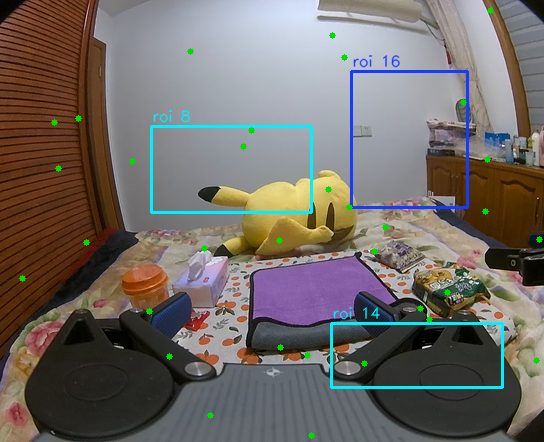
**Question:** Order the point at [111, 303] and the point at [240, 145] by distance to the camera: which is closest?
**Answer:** point at [111, 303]

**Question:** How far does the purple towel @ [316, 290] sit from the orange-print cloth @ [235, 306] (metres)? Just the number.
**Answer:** 0.18

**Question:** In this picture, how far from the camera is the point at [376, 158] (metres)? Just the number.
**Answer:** 1.80

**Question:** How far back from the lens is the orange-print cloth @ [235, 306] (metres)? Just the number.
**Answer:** 0.51

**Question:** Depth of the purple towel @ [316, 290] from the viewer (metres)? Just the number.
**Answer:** 0.54

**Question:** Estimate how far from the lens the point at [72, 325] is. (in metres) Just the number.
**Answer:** 0.07

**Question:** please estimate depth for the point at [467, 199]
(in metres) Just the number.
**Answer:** 1.36

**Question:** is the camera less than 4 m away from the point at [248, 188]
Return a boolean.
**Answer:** true

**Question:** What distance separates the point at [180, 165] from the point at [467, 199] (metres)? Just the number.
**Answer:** 2.10

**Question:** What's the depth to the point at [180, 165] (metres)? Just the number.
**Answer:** 1.77

